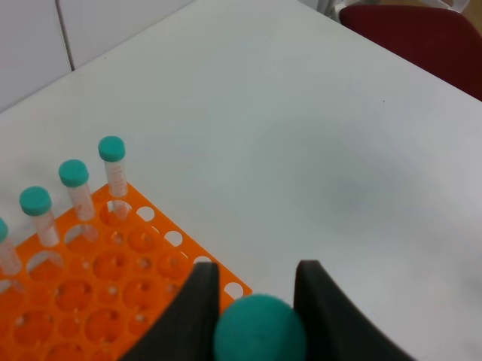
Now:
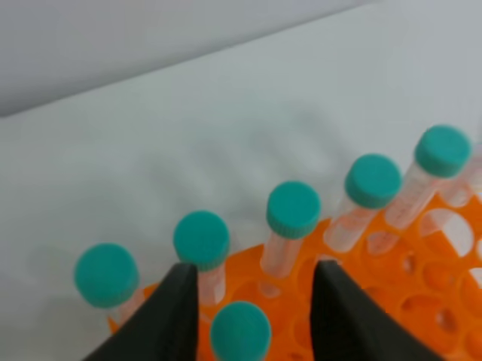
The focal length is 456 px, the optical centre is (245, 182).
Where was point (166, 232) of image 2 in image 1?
out of view
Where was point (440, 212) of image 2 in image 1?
[115, 202]
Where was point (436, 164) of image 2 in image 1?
[70, 182]
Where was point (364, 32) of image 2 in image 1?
[67, 97]
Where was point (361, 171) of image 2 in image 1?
[26, 198]
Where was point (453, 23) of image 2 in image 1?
[129, 76]
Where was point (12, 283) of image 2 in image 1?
out of view
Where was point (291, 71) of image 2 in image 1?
[17, 137]
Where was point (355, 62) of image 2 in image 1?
[63, 119]
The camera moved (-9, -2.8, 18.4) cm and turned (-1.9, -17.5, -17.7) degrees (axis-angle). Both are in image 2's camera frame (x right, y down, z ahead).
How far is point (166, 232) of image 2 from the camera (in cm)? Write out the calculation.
Same point in image 1: out of view, so can't triangulate
Estimated depth: about 27.4 cm
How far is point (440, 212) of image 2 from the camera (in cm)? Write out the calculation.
Same point in image 1: (115, 202)
Lens distortion: small
Without the rotation = (115, 202) rotated by (1.9, 17.5, 17.7) degrees = (258, 169)
Disparity in x = 258 - 440 = -182 px
Pixels from centre = 258 - 245 = 13 px
Depth = (focal length * move right - pixels from centre * move ahead) / disparity = (456 * (-9) - 13 * 18.4) / (-182) = (-4104 - 239.2) / (-182) = -4343.2 / (-182) = 23.9 cm
